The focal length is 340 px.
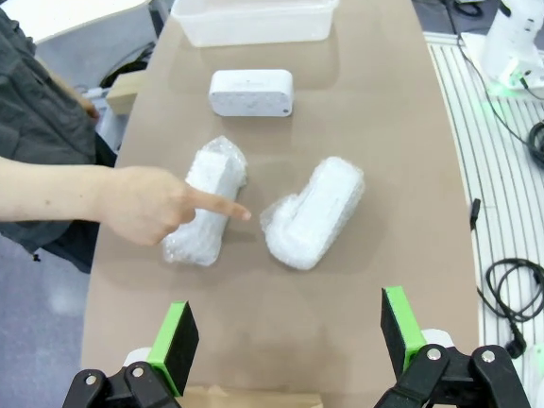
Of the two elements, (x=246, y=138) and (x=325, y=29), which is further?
(x=325, y=29)

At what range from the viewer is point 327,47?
0.633 meters

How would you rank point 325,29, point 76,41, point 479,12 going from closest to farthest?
point 325,29, point 479,12, point 76,41

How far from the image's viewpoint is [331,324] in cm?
43.7

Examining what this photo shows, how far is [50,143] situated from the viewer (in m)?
0.594

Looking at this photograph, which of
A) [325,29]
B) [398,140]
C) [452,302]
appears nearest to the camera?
[452,302]

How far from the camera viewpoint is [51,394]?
1.283 meters

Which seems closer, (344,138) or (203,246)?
(203,246)

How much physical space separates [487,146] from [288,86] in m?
0.480

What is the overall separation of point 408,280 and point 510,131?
48.4 centimetres

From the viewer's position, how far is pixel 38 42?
2.811 feet

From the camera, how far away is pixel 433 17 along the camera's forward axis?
1.906m

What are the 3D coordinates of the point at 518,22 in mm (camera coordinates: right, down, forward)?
(550, -413, 550)

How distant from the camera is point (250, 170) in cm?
54.2

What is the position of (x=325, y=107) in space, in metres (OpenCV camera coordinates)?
(0.092, -0.168, 0.575)

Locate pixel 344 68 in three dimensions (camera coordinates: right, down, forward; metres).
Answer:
(0.136, -0.258, 0.608)

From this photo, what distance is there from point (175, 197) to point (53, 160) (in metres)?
0.435

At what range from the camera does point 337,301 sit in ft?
1.469

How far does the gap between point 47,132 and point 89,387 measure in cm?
66.5

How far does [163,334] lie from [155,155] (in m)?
0.505

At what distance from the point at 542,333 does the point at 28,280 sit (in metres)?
2.168

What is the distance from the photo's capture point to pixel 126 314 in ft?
1.549

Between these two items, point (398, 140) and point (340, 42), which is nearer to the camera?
point (398, 140)
